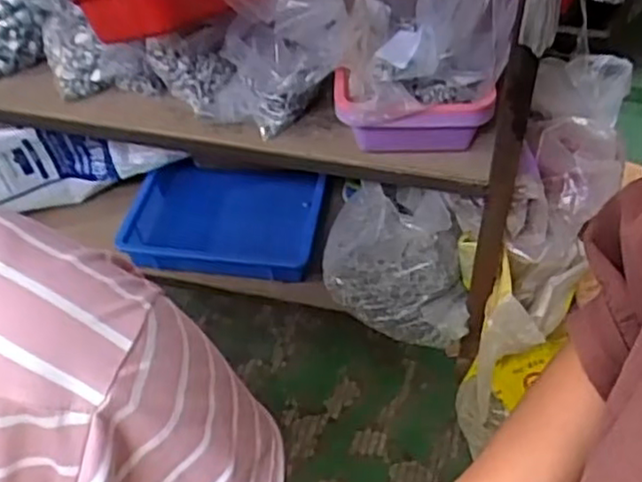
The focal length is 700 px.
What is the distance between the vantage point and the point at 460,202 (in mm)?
1090

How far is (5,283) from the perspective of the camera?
35.4 cm

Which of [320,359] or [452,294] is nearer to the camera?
[452,294]

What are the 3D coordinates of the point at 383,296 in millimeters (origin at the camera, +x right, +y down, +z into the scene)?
(107, 94, 1170)

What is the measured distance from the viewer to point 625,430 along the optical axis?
9.49 inches

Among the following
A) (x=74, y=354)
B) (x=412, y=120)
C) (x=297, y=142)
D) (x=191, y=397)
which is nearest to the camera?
(x=74, y=354)

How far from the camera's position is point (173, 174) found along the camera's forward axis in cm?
142.8

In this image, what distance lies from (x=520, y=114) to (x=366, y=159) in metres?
0.233

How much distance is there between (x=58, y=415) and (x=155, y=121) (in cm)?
76.6

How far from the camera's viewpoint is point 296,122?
105.7cm

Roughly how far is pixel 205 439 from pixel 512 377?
0.886m

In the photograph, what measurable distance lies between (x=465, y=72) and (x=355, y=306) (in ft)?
1.530

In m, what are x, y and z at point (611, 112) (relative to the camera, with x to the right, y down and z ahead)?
(0.529, -0.234, 1.224)

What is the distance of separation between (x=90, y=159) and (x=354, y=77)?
0.652 meters

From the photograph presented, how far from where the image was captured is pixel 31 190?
139.7 centimetres

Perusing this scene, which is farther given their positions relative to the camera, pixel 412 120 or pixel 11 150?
pixel 11 150

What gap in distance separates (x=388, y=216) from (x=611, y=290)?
722 millimetres

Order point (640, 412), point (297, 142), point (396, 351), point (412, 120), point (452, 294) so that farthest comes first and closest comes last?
point (396, 351), point (452, 294), point (297, 142), point (412, 120), point (640, 412)

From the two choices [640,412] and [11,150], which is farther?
[11,150]

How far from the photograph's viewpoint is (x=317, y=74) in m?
0.922

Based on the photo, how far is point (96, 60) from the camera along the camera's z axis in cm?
107.1

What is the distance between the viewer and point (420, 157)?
3.270 ft

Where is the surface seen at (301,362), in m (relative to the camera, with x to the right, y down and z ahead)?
(-0.036, 0.247, 1.412)
